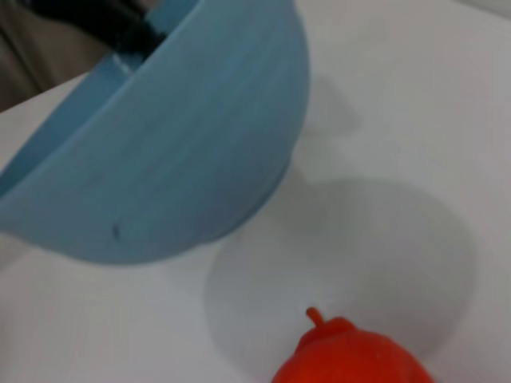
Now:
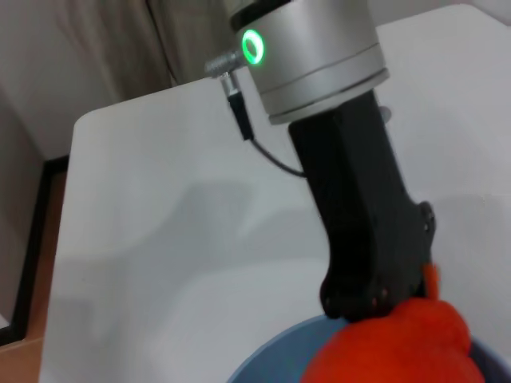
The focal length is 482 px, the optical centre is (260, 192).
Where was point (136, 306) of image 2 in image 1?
out of view
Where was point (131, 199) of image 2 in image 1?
out of view
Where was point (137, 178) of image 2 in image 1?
out of view
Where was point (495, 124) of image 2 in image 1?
[372, 72]
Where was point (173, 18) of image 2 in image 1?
[34, 39]
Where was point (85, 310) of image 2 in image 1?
out of view
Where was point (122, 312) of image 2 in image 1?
out of view
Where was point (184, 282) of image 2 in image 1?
[16, 333]
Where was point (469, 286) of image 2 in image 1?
[365, 257]
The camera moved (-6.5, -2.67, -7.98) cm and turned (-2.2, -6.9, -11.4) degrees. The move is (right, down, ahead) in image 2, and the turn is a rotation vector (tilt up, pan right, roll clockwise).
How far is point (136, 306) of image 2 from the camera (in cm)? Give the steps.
Same point in image 1: out of view, so can't triangulate
Depth ~ 39.8 cm
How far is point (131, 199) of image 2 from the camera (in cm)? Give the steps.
Same point in image 1: out of view, so can't triangulate
Depth ~ 50.4 cm
